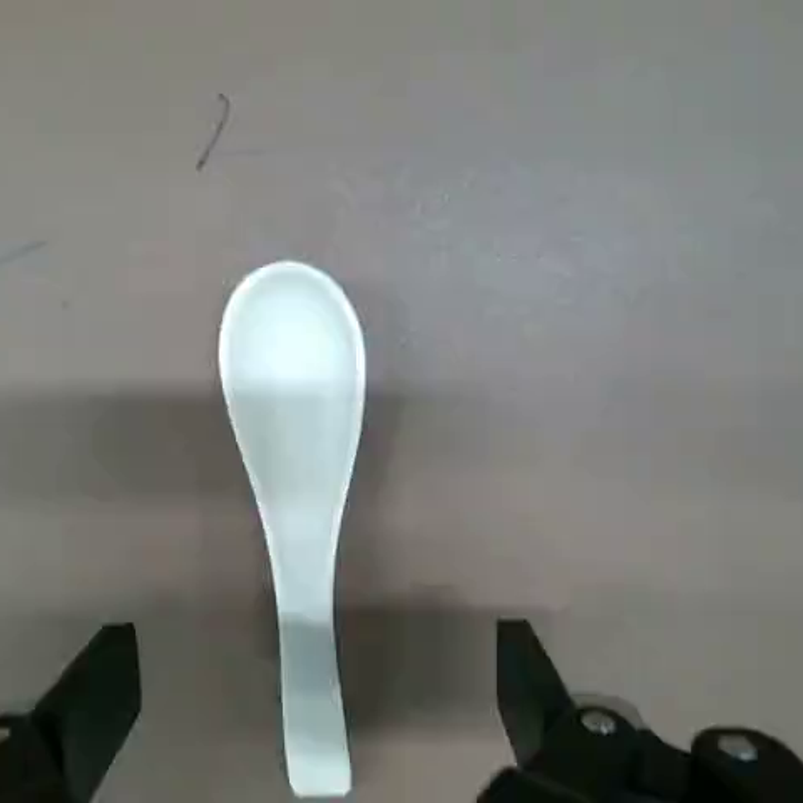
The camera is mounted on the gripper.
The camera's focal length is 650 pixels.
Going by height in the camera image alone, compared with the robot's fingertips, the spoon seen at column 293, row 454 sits higher.
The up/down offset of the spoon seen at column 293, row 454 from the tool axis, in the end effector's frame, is 0.041 m up.
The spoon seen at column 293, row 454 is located 0.043 m from the end effector's fingertips.
